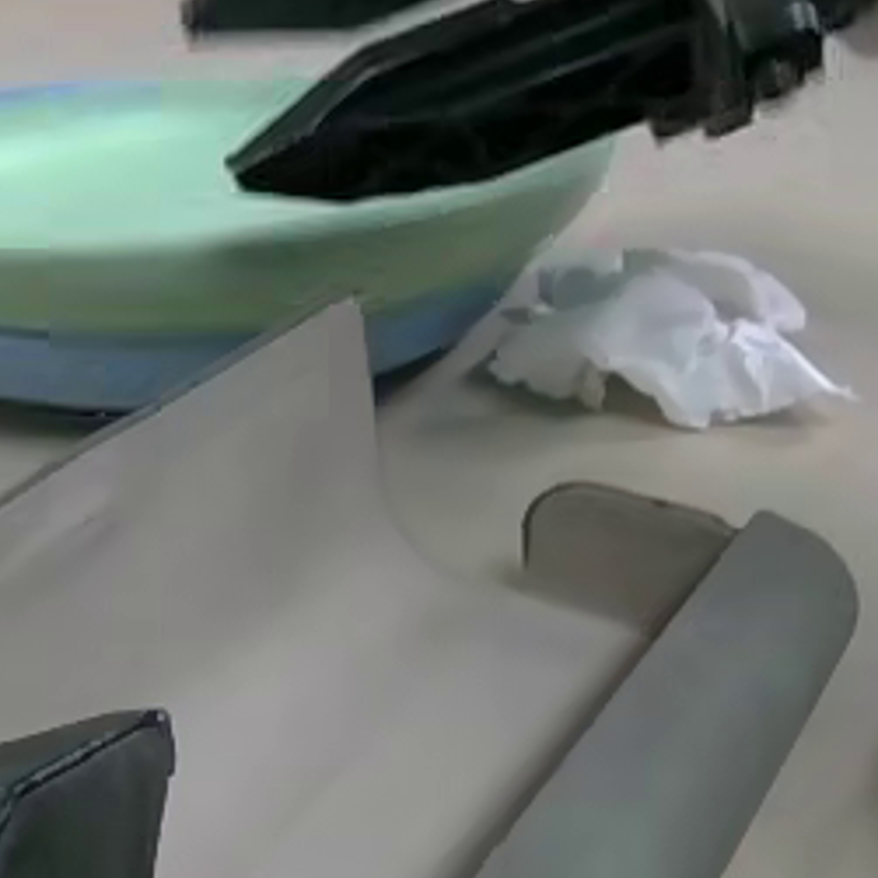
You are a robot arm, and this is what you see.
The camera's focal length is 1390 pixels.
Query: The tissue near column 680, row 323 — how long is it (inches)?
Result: 2.5 in end to end.
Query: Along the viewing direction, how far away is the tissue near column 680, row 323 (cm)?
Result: The camera is 30.0 cm from the tissue near column 680, row 323.
